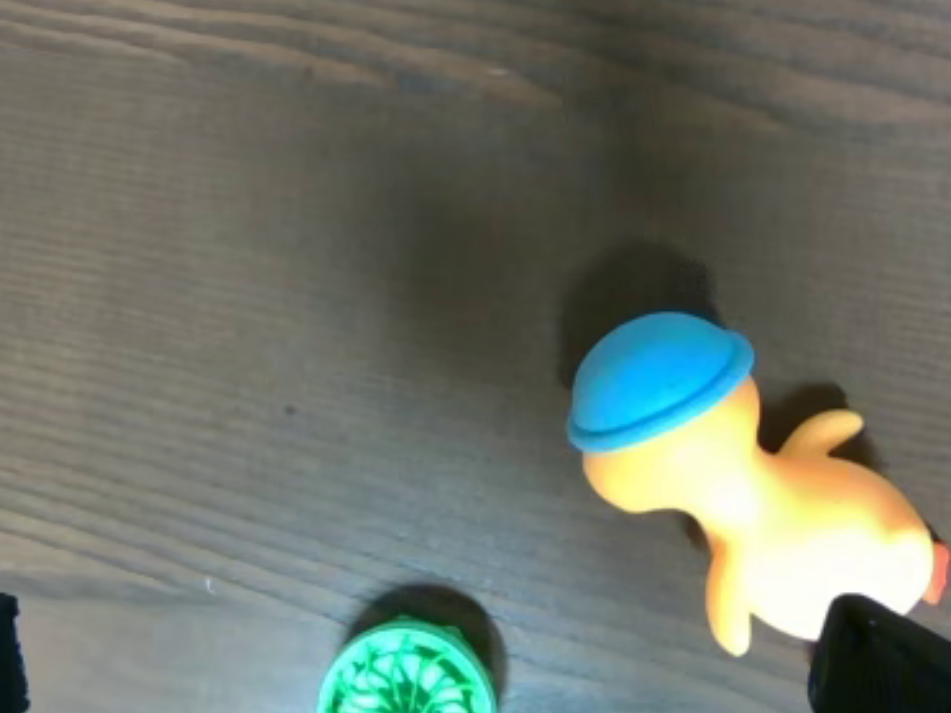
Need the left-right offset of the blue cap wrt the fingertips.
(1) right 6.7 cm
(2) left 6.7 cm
1
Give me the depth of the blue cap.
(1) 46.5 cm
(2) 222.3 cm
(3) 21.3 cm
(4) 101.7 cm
3
